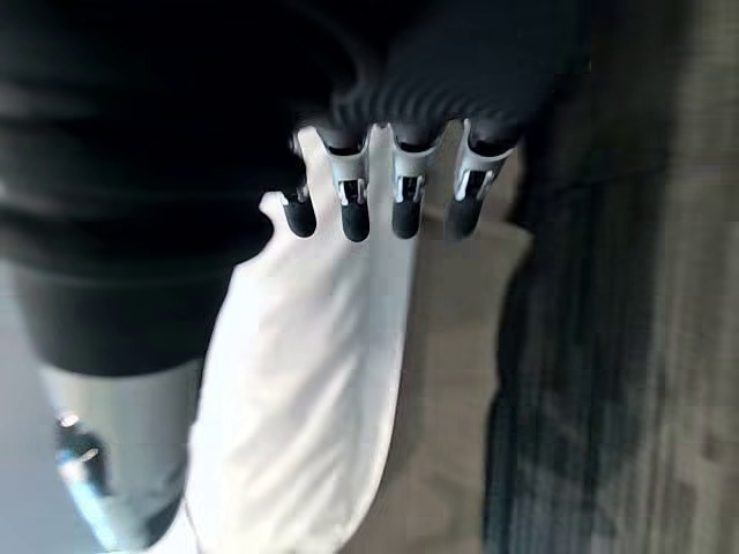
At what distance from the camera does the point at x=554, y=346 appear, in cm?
72.0 centimetres.
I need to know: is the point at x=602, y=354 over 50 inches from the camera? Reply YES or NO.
NO.
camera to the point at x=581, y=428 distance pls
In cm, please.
66.7 centimetres.
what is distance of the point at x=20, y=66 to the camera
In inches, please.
1.7 inches.
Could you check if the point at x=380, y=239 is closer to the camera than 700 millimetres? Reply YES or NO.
YES.
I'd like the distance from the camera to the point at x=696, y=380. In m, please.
0.540 metres.
